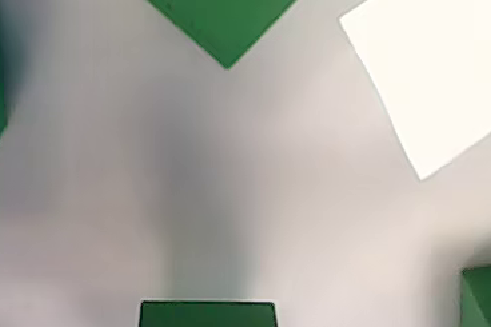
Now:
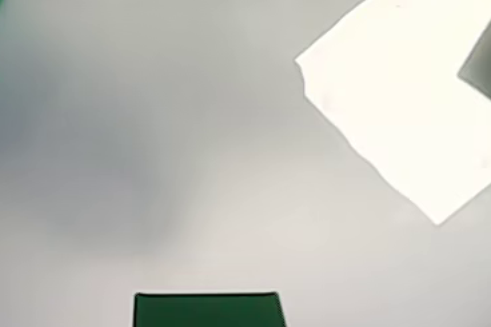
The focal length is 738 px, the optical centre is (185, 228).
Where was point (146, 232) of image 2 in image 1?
[401, 224]
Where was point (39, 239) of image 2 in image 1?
[276, 211]
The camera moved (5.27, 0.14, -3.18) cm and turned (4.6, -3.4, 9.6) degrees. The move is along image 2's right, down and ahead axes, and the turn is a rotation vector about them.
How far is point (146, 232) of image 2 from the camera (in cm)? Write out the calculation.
Same point in image 1: (401, 224)
Lens distortion: too large to triangulate
Depth ≈ 15.1 cm
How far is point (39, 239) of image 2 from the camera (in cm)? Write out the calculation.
Same point in image 1: (276, 211)
Lens distortion: small
Without the rotation = (276, 211) rotated by (-4.6, 3.4, -9.6) degrees = (322, 251)
Shift in x = 322 - 39 = 283 px
Pixels from centre = 322 - 185 = 137 px
Depth = (focal length × move right - pixels from centre × move ahead) / shift = (738 × 5.27 - 137 × (-3.18)) / 283 = (3889.26 - (-435.66)) / 283 = 4324.92 / 283 = 15.3 cm
